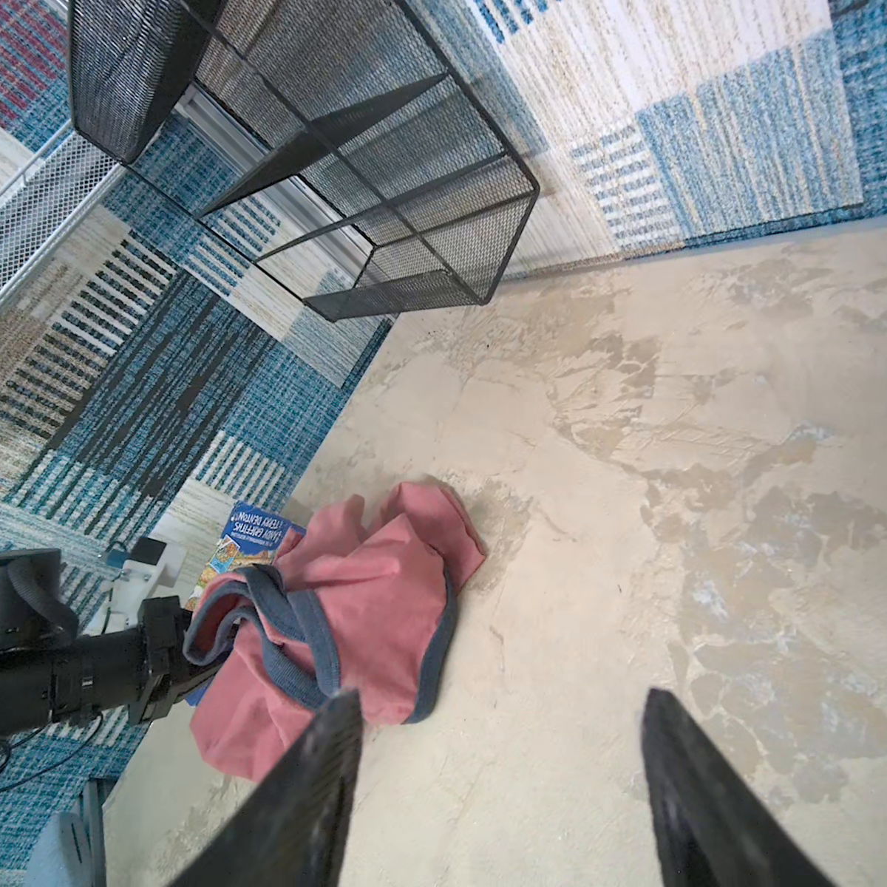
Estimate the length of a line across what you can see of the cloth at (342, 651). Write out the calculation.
Physical size ≈ 15.2 cm
Edge pixels: (298, 534), (369, 721)
Apparent size = sqrt((369 - 298)^2 + (721 - 534)^2) = 200 px
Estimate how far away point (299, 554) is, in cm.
39.9
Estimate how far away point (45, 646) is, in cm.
37.8
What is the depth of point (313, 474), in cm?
66.5
